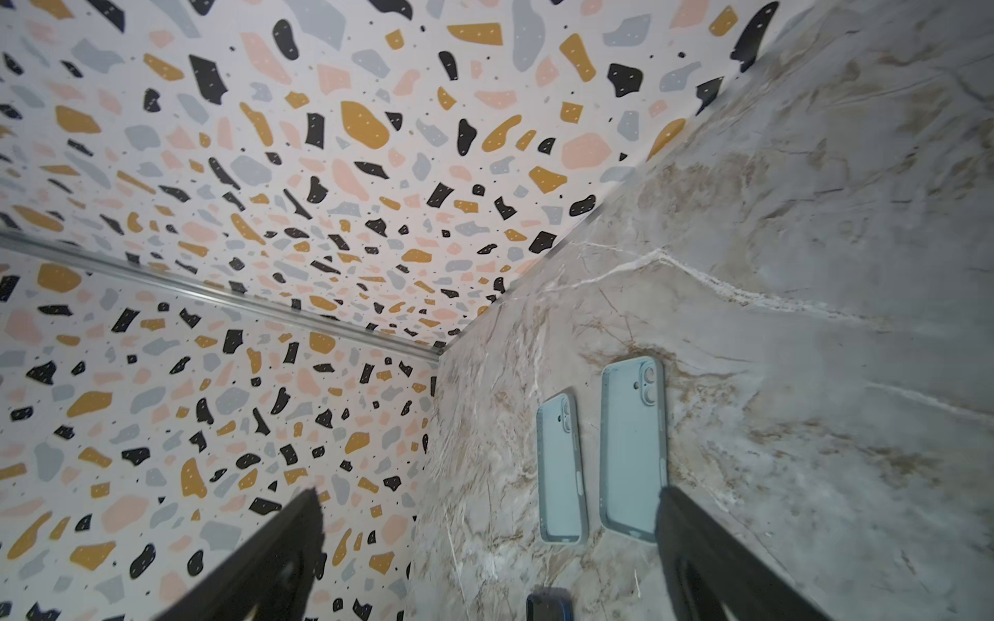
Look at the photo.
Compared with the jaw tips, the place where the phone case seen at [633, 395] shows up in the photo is higher.
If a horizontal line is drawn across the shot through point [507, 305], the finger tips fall below it.
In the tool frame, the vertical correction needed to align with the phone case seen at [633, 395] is 142 mm down.
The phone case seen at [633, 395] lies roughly 295 mm from the fingertips.
